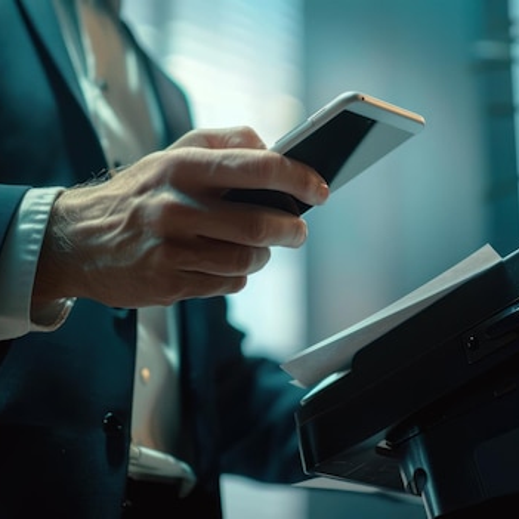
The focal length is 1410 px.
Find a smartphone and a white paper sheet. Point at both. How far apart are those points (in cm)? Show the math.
Smartphone: at (339, 144), depth ≈ 90.3 cm
White paper sheet: at (382, 323), depth ≈ 89.3 cm
Offset across the image ≈ 11.7 cm
Depth offset = 90.3 - 89.3 = 1.0 cm
Straight-line distance = √(offset across the image² + depth offset²) = √(11.7² + 1.0²) = 11.7 cm
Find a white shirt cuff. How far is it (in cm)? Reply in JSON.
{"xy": [21, 275], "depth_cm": 94.9}
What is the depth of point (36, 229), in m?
0.953
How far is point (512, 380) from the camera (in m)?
0.849
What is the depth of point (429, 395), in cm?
87.3
